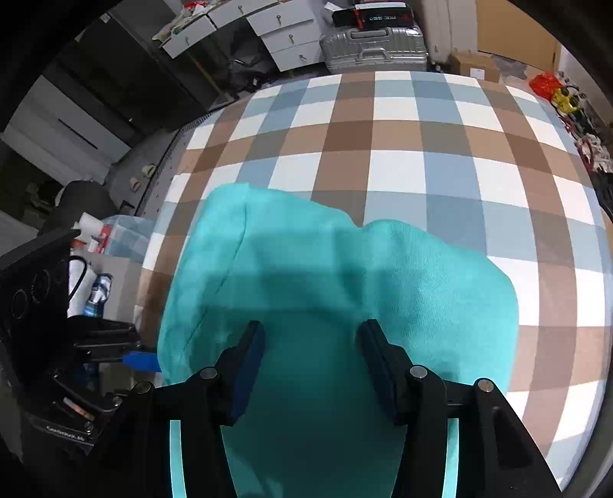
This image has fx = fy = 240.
Q1. From this vantage point, how far off is point (243, 74)?
A: 25.1 inches
B: 14.2 inches
C: 44.4 inches
A1. C

Q2. Give me the direct distance from point (174, 338) to point (400, 211).
A: 17.4 inches
B: 8.9 inches
A2. B

Q3. What is the true 3D distance from point (128, 143) to point (181, 342)?
A: 105.8 inches
B: 190.8 inches
A3. A

Q4. distance point (243, 74) and point (130, 232)
A: 100.9 inches
B: 209.4 inches
C: 48.6 inches
A4. C

Q5. What depth does the camera see point (130, 232) at?
A: 12.9 inches
B: 55.4 inches
C: 26.7 inches
A5. C

Q6. What's the depth of point (174, 338) in this frame?
A: 5.2 inches
B: 3.2 inches
C: 8.4 inches
A6. A

